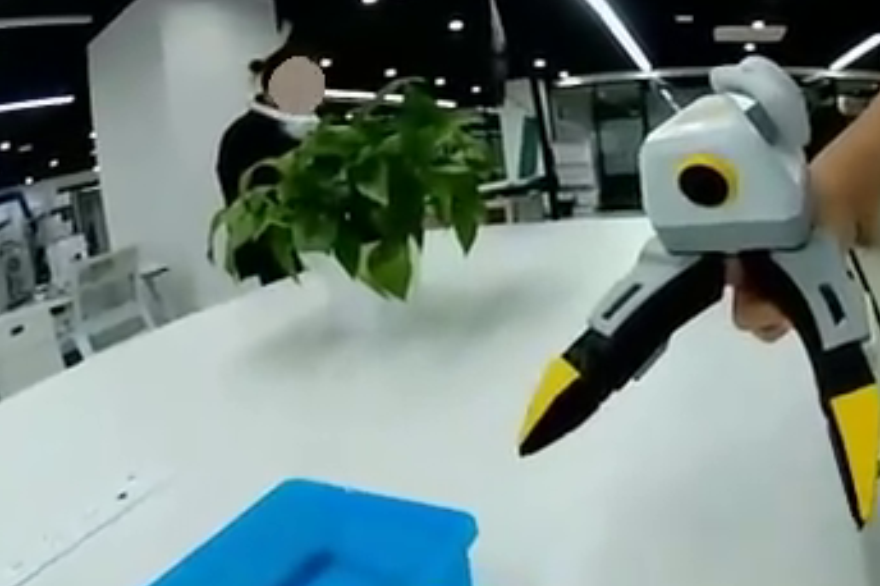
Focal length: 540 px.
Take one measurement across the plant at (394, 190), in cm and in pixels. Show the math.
Actual span ≈ 31.7 cm
Endpoints: (278, 264), (478, 138)
Apparent span = √((478 − 278)² + (264 − 138)²) = 236 px
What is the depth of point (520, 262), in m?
1.14
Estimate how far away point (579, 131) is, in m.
5.27
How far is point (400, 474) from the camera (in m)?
0.38
